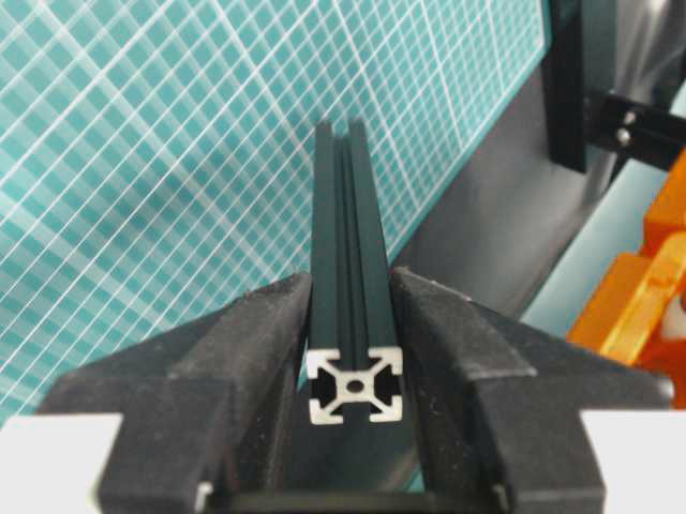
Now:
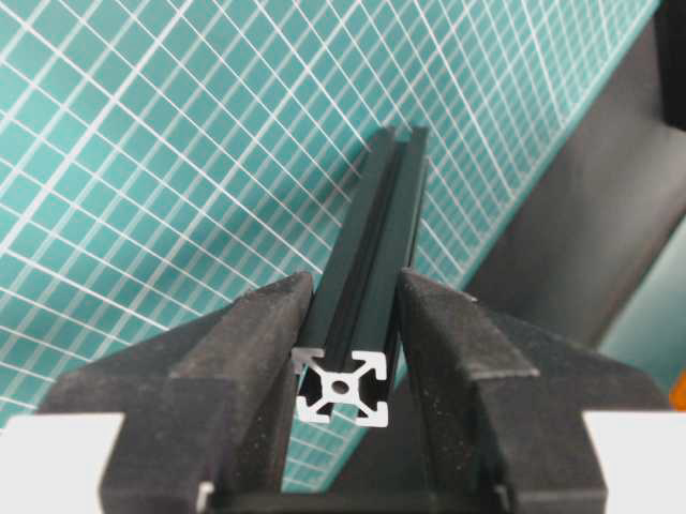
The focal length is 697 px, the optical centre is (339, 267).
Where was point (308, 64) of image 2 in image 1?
[257, 67]
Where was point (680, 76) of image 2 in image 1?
[562, 120]
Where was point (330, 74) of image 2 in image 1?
[274, 77]
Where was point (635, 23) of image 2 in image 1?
[524, 68]
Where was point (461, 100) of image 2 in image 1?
[378, 115]
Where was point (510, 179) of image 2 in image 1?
[417, 191]
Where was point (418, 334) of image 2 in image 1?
on the gripper
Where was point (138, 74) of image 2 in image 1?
[123, 57]
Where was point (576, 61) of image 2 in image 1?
[474, 94]
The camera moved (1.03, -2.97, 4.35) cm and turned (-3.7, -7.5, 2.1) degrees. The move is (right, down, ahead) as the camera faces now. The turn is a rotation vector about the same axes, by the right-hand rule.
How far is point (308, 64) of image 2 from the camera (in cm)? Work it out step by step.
Same point in image 1: (257, 67)
Lens distortion: small
With the camera's turn undone = (257, 67) rotated by (3.7, 7.5, -2.1) degrees = (340, 21)
Disparity in y = 21 - 64 = -43 px
Pixels from centre = 21 - 267 = -246 px
Depth = (focal length * move down - pixels from centre * move ahead) / disparity = (697 * (-2.97) - (-246) * 4.35) / (-43) = (-2070.09 - (-1070.1)) / (-43) = -999.99 / (-43) = 23.3 cm
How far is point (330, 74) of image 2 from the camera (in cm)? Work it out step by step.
Same point in image 1: (274, 77)
Lens distortion: small
With the camera's turn undone = (274, 77) rotated by (3.7, 7.5, -2.1) degrees = (357, 29)
Disparity in y = 29 - 74 = -45 px
Pixels from centre = 29 - 267 = -238 px
Depth = (focal length * move down - pixels from centre * move ahead) / disparity = (697 * (-2.97) - (-238) * 4.35) / (-45) = (-2070.09 - (-1035.3)) / (-45) = -1034.79 / (-45) = 23.0 cm
